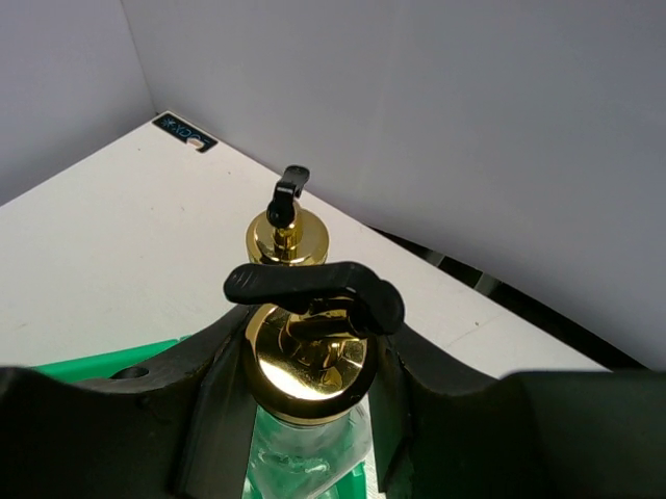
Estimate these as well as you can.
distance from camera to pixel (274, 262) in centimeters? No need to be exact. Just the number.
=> 16
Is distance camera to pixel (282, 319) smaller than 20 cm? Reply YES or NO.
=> YES
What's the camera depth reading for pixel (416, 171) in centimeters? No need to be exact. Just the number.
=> 48
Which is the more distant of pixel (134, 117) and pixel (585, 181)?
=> pixel (134, 117)
